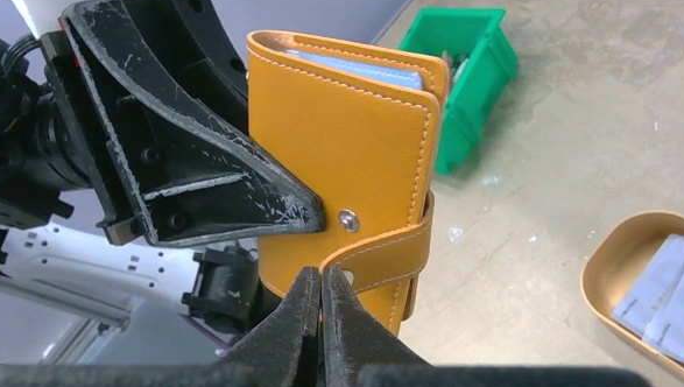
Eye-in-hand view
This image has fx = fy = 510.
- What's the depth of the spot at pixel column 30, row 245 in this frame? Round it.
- 50 cm
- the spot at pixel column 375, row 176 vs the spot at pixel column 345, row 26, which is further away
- The spot at pixel column 345, row 26
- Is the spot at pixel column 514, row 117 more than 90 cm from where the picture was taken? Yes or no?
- No
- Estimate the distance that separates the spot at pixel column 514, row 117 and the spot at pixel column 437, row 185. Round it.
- 11 cm
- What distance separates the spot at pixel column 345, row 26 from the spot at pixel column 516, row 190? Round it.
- 42 cm
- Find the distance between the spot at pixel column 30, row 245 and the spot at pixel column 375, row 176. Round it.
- 48 cm
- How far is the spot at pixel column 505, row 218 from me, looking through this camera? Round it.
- 53 cm
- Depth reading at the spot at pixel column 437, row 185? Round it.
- 60 cm
